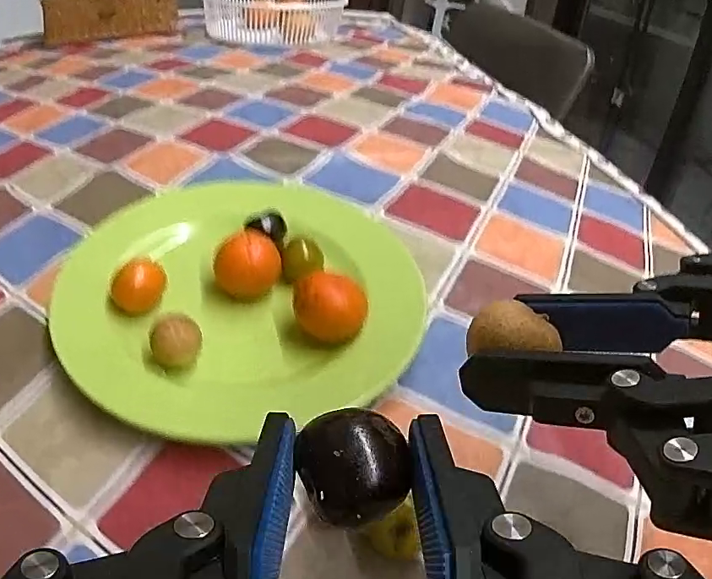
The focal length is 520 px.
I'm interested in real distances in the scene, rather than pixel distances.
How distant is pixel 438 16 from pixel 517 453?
215.7 centimetres

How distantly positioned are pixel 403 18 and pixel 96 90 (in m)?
1.963

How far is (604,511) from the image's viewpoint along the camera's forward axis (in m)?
0.223

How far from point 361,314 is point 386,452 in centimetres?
16.7

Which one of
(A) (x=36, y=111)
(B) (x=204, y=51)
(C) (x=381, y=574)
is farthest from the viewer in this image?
(B) (x=204, y=51)

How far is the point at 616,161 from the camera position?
1638mm

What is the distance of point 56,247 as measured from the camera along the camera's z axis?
1.078 feet

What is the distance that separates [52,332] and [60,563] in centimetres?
21.4

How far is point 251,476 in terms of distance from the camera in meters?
0.094

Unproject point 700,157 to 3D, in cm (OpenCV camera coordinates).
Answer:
(100.4, -38.7, 123.9)

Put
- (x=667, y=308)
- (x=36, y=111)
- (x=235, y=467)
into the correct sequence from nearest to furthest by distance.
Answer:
(x=667, y=308)
(x=235, y=467)
(x=36, y=111)

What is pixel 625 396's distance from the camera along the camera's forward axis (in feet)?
0.340

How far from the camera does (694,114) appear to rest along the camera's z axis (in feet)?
3.995

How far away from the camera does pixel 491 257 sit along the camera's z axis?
380 mm

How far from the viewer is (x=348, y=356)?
0.883ft

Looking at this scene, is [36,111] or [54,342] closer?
[54,342]

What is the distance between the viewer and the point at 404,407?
0.866 feet

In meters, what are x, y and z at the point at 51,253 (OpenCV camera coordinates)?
(-0.215, -0.026, 0.323)

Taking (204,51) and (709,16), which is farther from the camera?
(709,16)

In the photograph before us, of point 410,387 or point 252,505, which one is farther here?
point 410,387

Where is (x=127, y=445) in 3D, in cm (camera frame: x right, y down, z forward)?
(-10.9, 7.4, 22.4)

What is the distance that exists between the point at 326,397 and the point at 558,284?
0.701 ft

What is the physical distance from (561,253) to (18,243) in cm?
42.5
